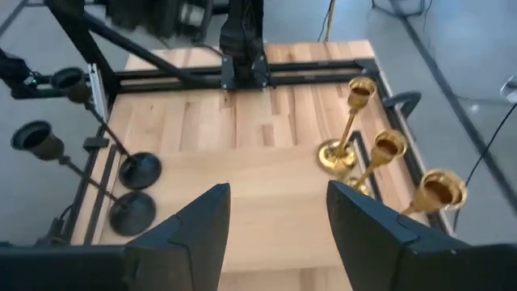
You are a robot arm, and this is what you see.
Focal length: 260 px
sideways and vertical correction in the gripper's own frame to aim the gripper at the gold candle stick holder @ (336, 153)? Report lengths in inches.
4.7 right, then 4.1 down
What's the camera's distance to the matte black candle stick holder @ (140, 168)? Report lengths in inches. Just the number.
16.6
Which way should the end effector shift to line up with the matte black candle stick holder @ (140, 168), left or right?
left
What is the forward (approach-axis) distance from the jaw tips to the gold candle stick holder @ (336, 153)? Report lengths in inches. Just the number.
11.9
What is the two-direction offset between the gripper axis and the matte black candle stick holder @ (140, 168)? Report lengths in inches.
7.8 left, then 4.9 down
